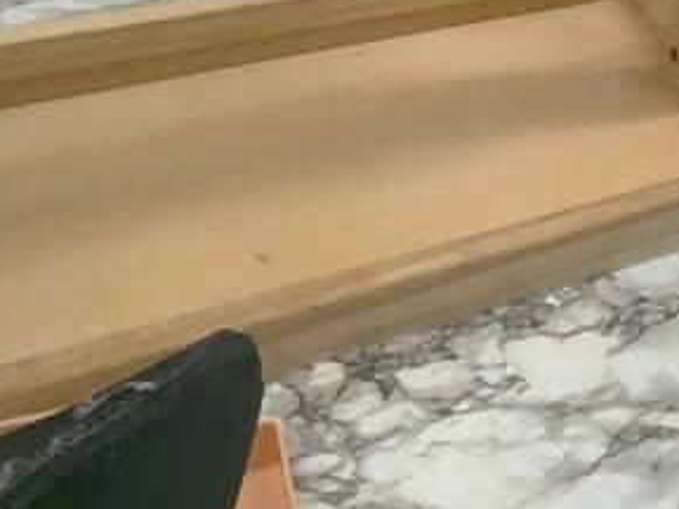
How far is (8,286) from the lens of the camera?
0.583 metres

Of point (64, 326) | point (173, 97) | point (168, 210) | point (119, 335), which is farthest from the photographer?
point (173, 97)

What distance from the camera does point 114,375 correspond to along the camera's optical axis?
504 mm

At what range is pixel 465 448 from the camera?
1.712 ft

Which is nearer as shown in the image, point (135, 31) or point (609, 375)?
point (609, 375)

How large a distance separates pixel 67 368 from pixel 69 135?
0.629ft

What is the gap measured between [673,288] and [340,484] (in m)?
0.221

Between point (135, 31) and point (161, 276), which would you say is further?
point (135, 31)

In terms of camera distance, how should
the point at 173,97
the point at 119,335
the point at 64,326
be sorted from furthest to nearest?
the point at 173,97 → the point at 64,326 → the point at 119,335

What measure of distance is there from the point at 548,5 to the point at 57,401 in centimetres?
41.9

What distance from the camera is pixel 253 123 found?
0.651 metres

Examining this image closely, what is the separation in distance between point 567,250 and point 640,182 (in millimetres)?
101

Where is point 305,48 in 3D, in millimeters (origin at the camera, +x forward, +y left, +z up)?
(684, 19, 133)

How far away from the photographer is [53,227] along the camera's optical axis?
0.607 m

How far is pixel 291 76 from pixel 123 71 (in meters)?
0.097

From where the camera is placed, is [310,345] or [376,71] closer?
[310,345]

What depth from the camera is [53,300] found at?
57.7 centimetres

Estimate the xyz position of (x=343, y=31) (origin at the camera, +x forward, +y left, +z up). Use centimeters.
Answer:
(68.4, -0.4, 14.5)

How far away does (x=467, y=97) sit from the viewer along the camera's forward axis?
66.5 centimetres

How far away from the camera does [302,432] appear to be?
0.531 metres

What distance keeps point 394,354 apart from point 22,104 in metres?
0.272

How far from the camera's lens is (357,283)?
0.521 m

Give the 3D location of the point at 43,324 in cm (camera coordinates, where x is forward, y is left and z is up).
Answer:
(56.9, 14.2, -3.4)
